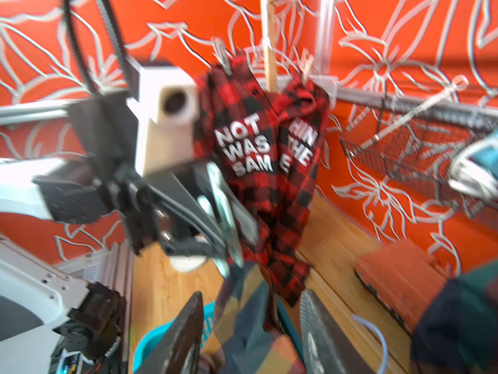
Looking down the gripper's axis, the fingertips are behind the red check shirt seen at <268, 162> by 40 centimetres.
The left-right offset of the red check shirt seen at <268, 162> with respect to the end effector is 3 centimetres to the right.
